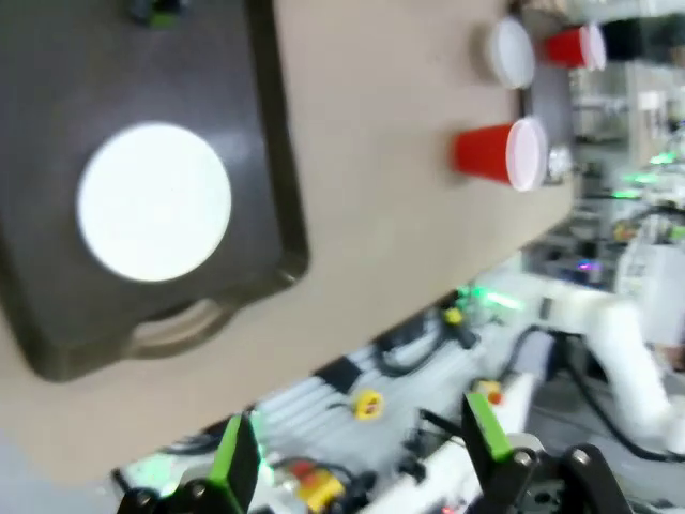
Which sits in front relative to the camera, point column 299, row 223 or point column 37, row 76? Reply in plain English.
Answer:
Point column 37, row 76, by the look of it.
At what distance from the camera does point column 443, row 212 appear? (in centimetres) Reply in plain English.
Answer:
It's about 66.4 cm away.
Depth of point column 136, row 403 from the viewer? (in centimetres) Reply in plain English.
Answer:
It's 35.9 cm away.
